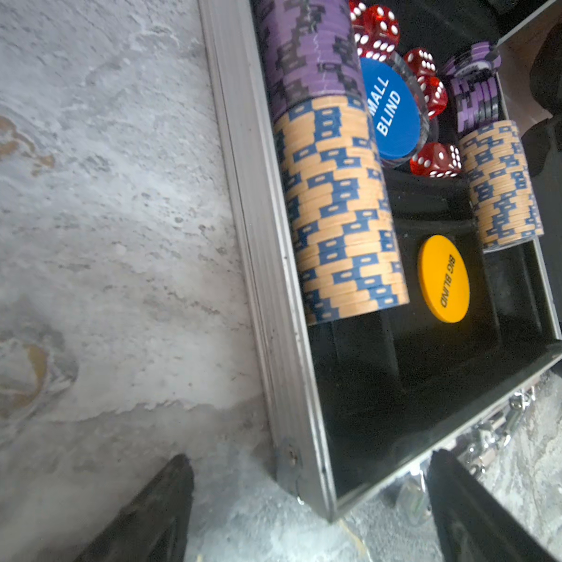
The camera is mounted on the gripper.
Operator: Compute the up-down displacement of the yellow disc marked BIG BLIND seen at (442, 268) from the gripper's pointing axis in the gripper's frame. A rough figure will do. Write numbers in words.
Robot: up twenty millimetres
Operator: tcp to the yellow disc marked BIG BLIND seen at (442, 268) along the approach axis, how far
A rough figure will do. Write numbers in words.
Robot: ninety-three millimetres
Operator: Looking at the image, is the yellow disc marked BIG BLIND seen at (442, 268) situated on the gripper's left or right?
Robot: right
